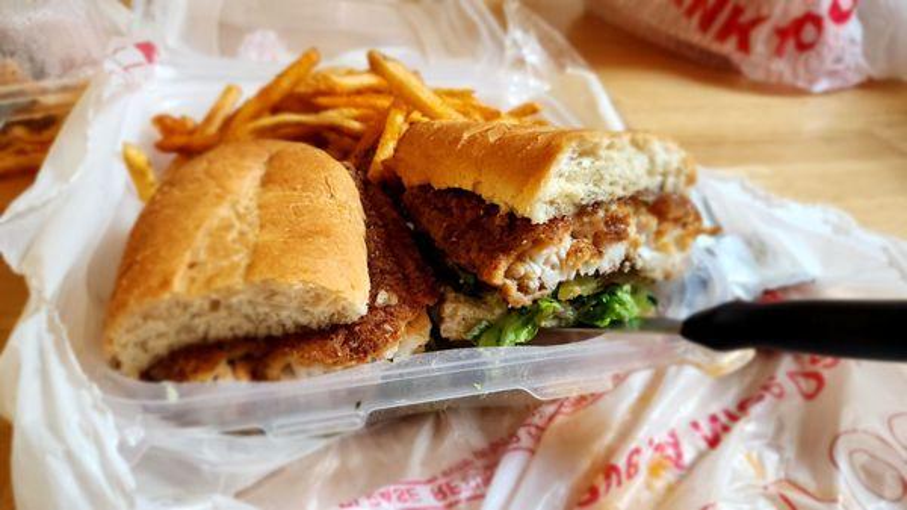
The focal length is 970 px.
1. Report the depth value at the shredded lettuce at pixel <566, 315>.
The depth is 35.8 cm.
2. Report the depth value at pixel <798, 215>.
The depth is 43.1 cm.
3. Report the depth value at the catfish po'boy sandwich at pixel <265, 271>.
The depth is 30.3 cm.
